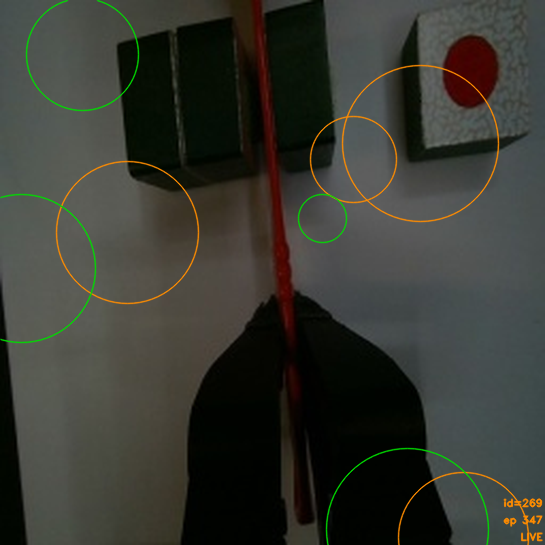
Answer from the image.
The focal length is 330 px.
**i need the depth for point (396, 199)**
0.142m

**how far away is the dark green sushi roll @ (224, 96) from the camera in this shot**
0.110m

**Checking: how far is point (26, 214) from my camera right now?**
0.163m

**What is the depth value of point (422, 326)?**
0.144m

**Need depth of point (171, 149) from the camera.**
0.113m

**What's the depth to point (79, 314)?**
0.163m

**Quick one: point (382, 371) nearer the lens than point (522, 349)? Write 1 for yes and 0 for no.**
1

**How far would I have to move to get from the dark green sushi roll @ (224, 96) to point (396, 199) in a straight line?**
0.079m

